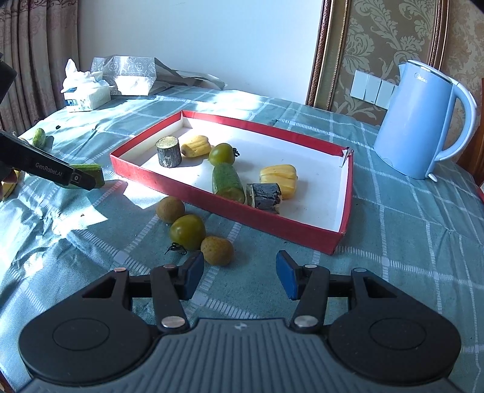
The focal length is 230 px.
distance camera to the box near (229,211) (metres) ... 0.240
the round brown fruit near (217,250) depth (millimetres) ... 194
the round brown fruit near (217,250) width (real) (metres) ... 0.030
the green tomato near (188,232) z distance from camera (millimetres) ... 202
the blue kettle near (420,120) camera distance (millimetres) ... 311
